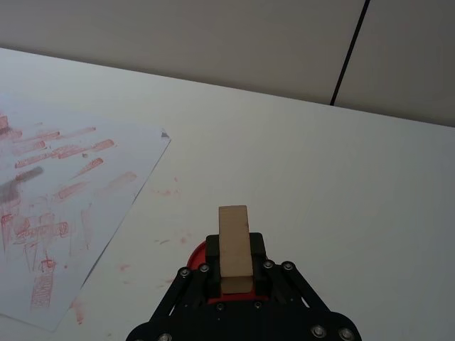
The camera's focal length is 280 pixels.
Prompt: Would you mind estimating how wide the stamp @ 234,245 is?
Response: 17 mm

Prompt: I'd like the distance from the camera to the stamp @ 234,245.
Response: 155 mm

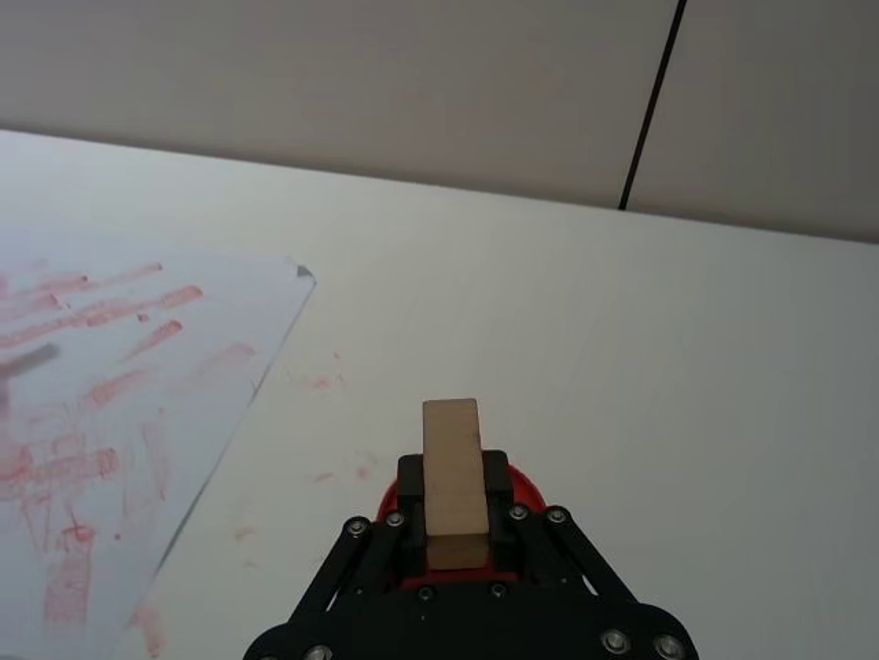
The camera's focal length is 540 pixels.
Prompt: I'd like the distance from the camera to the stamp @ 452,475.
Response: 155 mm

